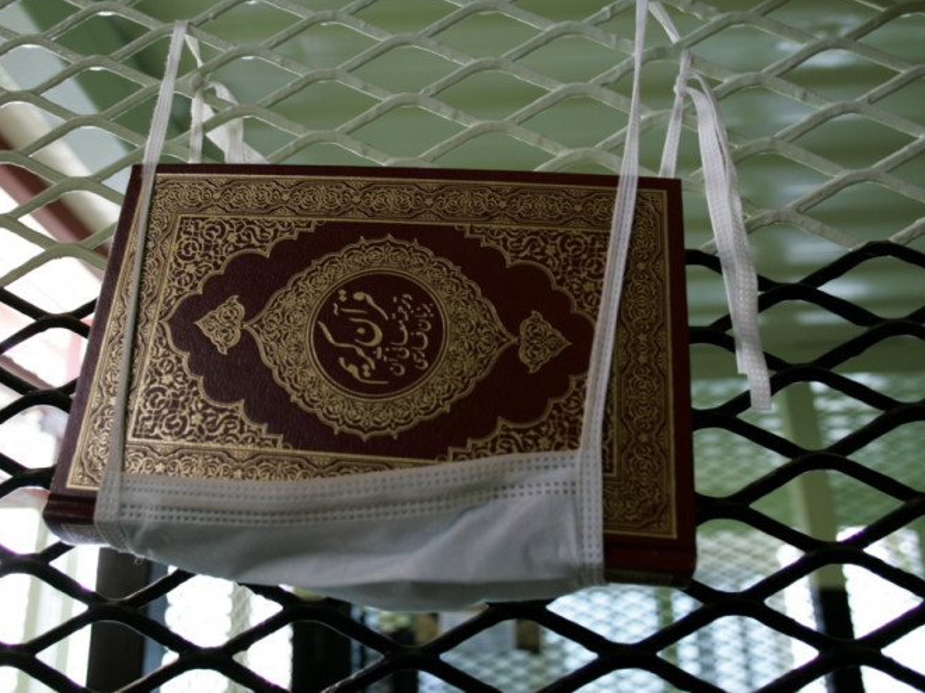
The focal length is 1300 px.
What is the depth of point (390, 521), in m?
0.448
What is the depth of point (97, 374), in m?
0.488
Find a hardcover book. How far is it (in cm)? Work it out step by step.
Pixel: (393, 339)
Endpoints: (96, 322), (684, 350)
Span in the image = sqrt((684 - 96)^2 + (350 - 322)^2) = 589 px
Real span ≈ 21.7 cm
Distance from the camera = focal length * real span / span in the image = 1300 * 21.7 / 589 = 47.9 cm
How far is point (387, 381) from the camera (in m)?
0.470
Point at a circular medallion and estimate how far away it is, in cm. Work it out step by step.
Pixel: (377, 333)
Endpoints: (313, 350), (443, 318)
Span in the image = sqrt((443 - 313)^2 + (350 - 318)^2) = 134 px
Real span ≈ 4.9 cm
Distance from the camera = focal length * real span / span in the image = 1300 * 4.9 / 134 = 47.5 cm
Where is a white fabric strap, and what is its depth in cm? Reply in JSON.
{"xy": [611, 308], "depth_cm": 47.0}
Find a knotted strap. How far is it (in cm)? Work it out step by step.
Pixel: (140, 235)
Endpoints: (98, 529), (187, 25)
Span in the image = sqrt((187 - 98)^2 + (529 - 25)^2) = 512 px
Real span ≈ 20.4 cm
Distance from the camera = focal length * real span / span in the image = 1300 * 20.4 / 512 = 51.8 cm
